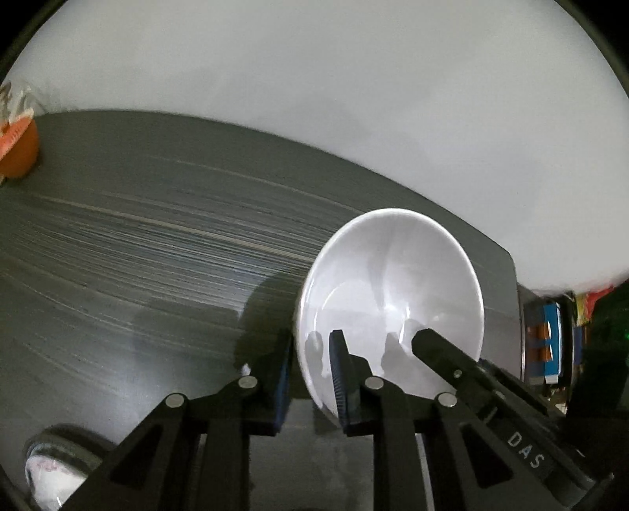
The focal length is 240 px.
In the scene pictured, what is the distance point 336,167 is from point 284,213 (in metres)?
0.095

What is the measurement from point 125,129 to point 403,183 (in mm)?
337

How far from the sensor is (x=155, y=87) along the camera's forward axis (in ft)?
0.514

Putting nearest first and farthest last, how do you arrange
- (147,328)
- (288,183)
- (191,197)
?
(147,328) < (191,197) < (288,183)

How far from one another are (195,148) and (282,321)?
0.589 ft

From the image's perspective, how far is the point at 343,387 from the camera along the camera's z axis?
80 mm

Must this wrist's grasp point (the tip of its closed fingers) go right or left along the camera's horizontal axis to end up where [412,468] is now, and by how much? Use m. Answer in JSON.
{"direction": "right", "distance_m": 0.025}

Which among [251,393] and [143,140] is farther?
[143,140]

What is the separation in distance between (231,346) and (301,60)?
238 mm

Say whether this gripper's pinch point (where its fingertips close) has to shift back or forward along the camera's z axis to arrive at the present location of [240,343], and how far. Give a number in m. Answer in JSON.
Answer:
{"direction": "forward", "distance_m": 0.043}

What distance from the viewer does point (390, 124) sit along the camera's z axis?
0.204m

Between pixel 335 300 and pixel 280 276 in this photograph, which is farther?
pixel 280 276

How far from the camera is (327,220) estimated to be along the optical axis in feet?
0.770

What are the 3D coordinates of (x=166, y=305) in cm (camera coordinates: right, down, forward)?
(-10.6, 2.5, 15.8)

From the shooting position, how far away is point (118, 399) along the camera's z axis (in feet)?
0.398

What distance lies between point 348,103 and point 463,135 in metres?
0.129

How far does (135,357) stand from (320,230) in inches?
7.58

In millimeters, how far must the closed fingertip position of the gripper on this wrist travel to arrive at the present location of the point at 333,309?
36

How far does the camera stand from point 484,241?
1.212ft

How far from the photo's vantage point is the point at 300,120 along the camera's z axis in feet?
0.699

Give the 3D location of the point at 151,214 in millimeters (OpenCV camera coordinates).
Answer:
(-129, -46, 167)

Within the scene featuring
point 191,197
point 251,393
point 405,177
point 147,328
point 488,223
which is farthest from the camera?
point 488,223

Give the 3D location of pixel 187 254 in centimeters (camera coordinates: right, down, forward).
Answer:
(-9.5, -1.3, 17.4)

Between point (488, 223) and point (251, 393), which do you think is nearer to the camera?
point (251, 393)

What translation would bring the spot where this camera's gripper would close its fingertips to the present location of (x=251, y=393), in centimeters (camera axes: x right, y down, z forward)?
(-1.9, 0.6, -5.7)

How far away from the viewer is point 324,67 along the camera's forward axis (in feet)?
0.502

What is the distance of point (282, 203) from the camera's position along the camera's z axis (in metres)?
0.220
